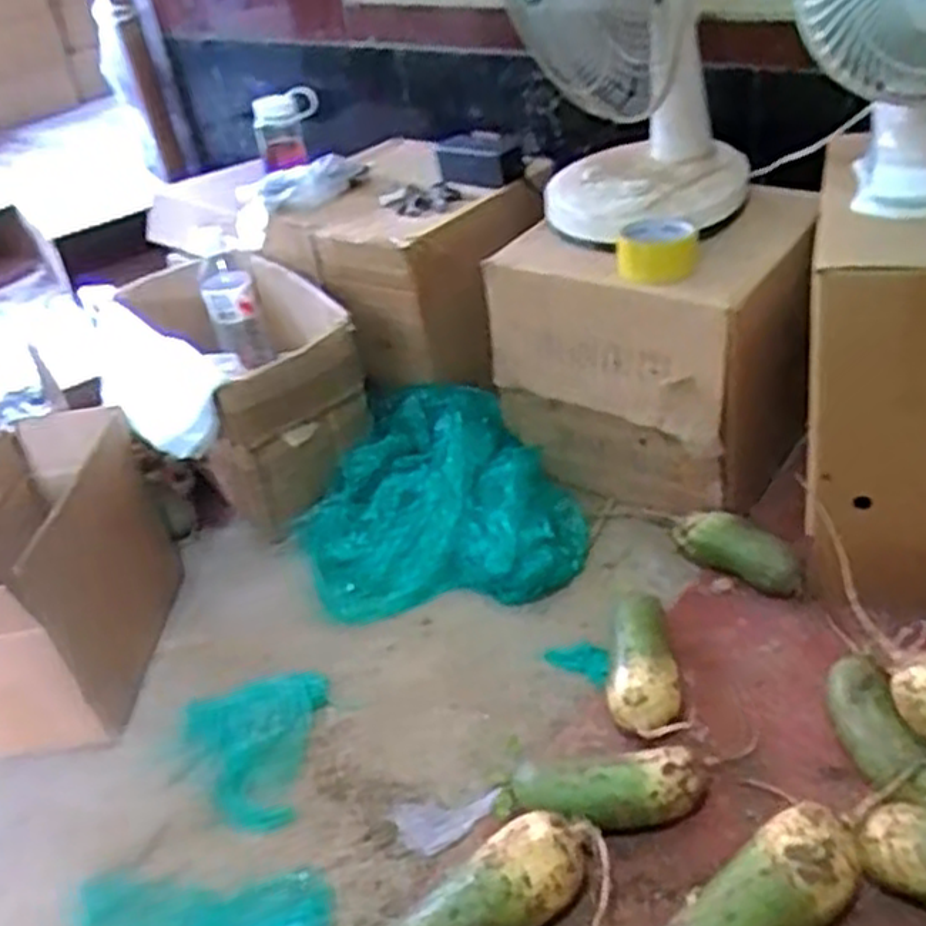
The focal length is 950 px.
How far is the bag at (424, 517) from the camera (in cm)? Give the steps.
Opposite edges: (295, 532), (591, 532)
Physical span: about 35.8 cm
Span in the image = 591 - 295 = 296 px
Distance from the camera = focal length * physical span / span in the image = 950 * 35.8 / 296 = 114.9 cm
